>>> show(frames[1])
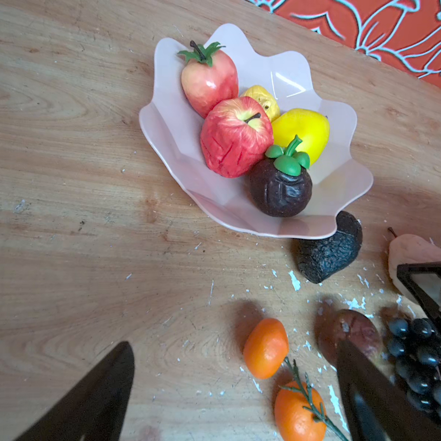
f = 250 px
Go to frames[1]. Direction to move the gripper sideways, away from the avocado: left.
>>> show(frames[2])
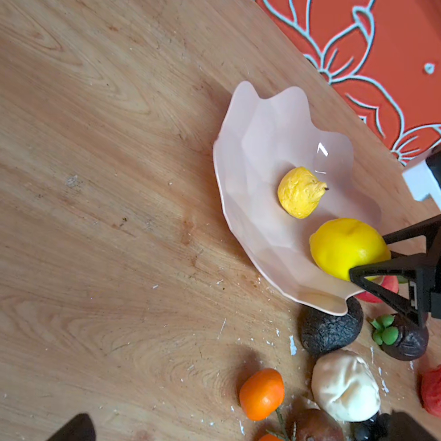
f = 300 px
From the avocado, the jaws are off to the left as seen in the photo.
